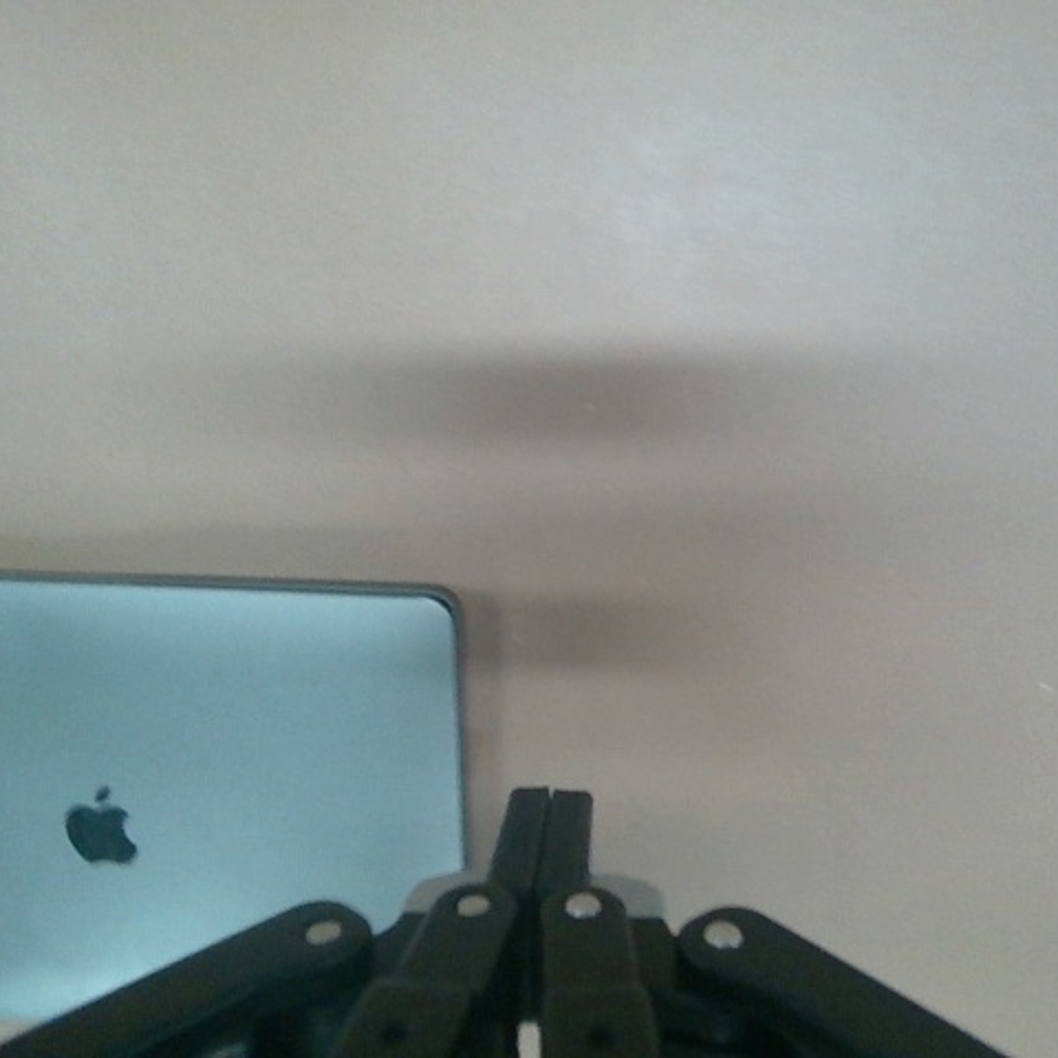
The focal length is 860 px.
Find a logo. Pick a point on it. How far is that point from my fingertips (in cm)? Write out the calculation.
Where the fingertips would meet: pixel (555, 842), depth ≈ 16.4 cm
Logo: pixel (100, 838), depth ≈ 35.4 cm
Ahead = object depth − fingertip depth = 35.4 − 16.4 = 19.0 cm
Right of the fingertips ≈ -20.3 cm
Down from the fingertips ≈ 6.9 cm
Total distance = √(ahead² + right² + down²) = √(19.0² + (-20.3)² + 6.9²) = 28.6 cm
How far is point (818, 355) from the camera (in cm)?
29.9
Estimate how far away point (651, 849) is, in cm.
35.2
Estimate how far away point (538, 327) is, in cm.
30.0
